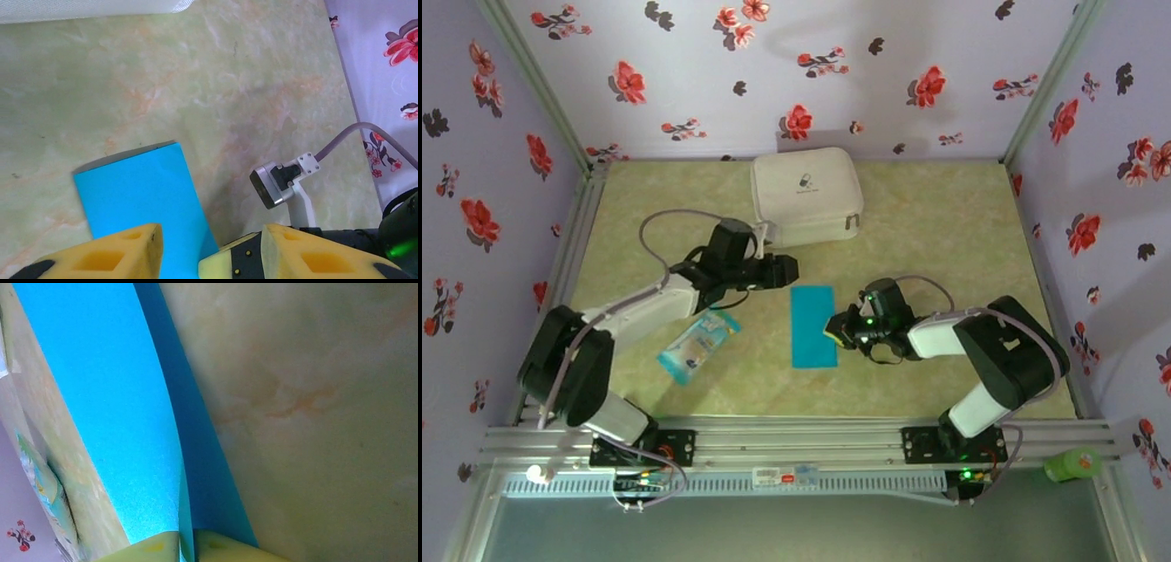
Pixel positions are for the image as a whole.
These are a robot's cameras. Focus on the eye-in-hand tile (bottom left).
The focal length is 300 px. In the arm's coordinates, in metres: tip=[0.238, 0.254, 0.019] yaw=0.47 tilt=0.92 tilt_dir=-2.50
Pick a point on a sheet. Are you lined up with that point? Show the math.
Sheet: at (100, 379)
Where the gripper would land, going straight down: (204, 530)
Gap right in the picture: about -0.046 m
Gap up in the picture: about 0.039 m
Picture right, in the arm's axes = (cos(yaw), sin(yaw)) = (cos(0.47), sin(0.47)) = (0.892, 0.453)
Picture up, in the arm's axes = (-sin(yaw), cos(yaw)) = (-0.453, 0.892)
Move = gap right * picture right + gap up * picture up = -0.046 * (0.892, 0.453) + 0.039 * (-0.453, 0.892) = (-0.059, 0.014) m
New position = tip + move = (0.238, 0.254) + (-0.059, 0.014) = (0.179, 0.268) m
Distance to move = sqrt((-0.059)^2 + 0.014^2) = 0.061 m
Lined up (within 0.02 m)? 0.061 >= 0.02, so no
